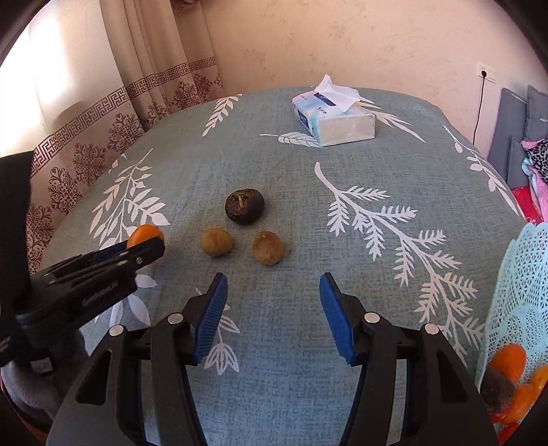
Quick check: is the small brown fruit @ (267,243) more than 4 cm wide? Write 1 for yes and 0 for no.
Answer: 0
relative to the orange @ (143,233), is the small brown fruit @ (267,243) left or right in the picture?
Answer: Right.
